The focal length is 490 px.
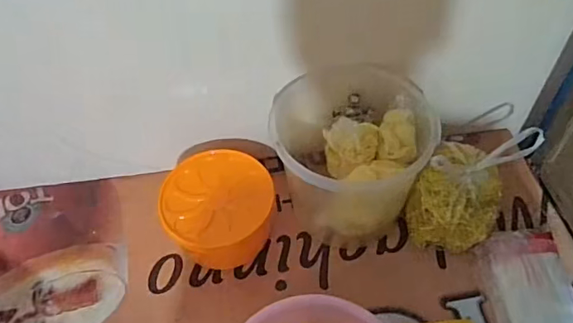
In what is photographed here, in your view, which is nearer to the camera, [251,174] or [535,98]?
[251,174]

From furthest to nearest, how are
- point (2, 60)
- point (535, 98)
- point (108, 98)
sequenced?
point (535, 98) > point (108, 98) > point (2, 60)

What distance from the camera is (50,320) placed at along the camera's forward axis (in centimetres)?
81.9

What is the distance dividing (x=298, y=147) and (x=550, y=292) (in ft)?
1.60

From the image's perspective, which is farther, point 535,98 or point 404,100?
point 535,98

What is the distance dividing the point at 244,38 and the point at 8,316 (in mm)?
613

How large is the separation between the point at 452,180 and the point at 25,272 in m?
0.77

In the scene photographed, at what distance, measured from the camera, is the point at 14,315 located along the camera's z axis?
0.83m

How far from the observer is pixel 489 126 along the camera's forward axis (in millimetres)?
1007

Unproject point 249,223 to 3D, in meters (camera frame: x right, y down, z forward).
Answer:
(-0.061, 0.102, 0.812)

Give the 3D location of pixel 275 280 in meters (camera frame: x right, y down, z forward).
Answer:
(-0.020, 0.208, 0.860)

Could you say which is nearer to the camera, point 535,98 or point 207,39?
point 207,39

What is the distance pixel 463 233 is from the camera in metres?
0.82

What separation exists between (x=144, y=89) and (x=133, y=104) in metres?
0.04

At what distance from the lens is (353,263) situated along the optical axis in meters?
1.04

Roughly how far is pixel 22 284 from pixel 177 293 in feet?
0.91

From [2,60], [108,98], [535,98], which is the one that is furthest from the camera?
[535,98]

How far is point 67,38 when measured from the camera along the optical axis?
775 mm

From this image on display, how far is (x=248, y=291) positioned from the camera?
2.801 feet

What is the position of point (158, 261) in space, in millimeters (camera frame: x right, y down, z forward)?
(-228, 178, 876)

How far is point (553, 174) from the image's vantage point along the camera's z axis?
2.913 ft

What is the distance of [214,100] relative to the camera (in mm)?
840

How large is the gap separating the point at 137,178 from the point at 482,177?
25.28 inches
